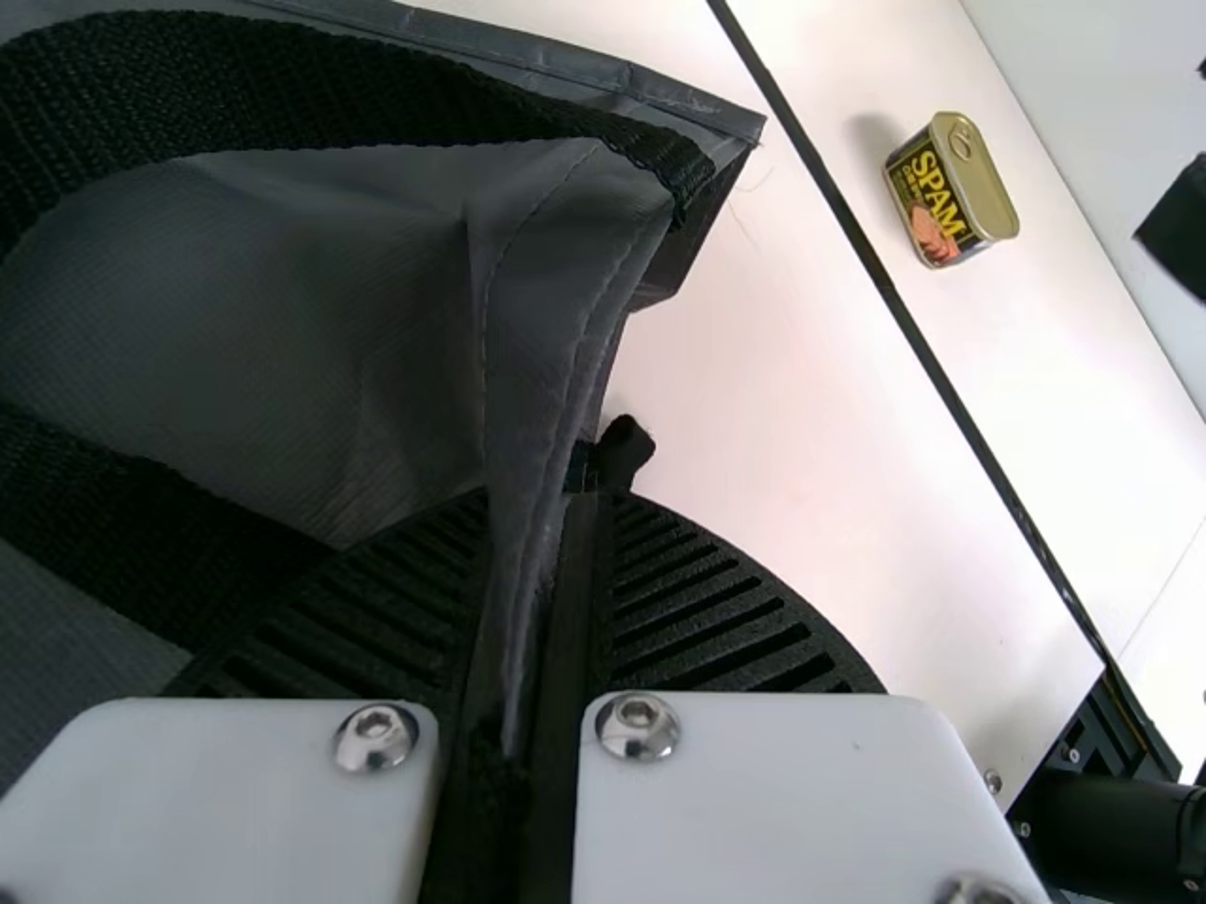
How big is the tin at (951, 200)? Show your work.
Actual size ~ 8.4 cm
Opposite edges: (920, 130), (974, 251)
Size in pixels = sqrt((974 - 920)**2 + (251 - 130)**2) = 133 px
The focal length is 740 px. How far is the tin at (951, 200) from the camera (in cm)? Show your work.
Depth = focal length * actual size / size in pixels = 740 * 8.4 / 133 = 46.7 cm
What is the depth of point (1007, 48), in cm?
60.8
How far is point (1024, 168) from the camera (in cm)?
59.5
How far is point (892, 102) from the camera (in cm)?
52.3
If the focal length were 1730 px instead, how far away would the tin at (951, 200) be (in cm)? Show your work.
Depth = focal length * actual size / size in pixels = 1730 * 8.4 / 133 = 109.3 cm
